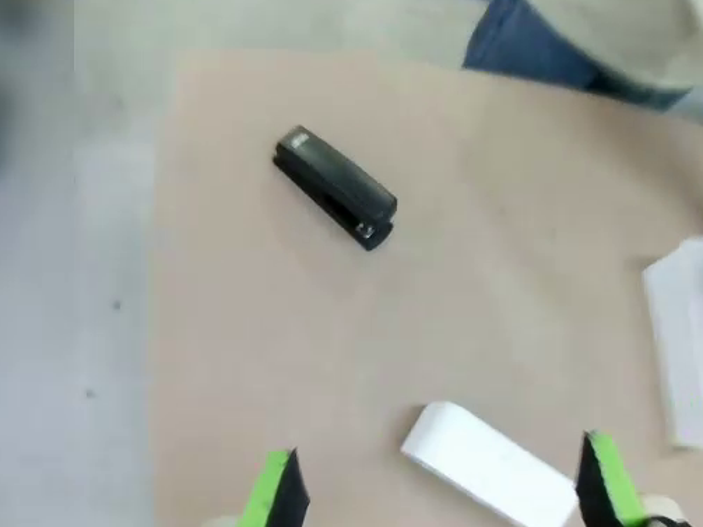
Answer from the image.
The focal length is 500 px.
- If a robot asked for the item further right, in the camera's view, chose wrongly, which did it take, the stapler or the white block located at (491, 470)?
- the stapler
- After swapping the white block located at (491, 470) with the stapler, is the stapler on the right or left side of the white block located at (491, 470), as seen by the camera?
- right
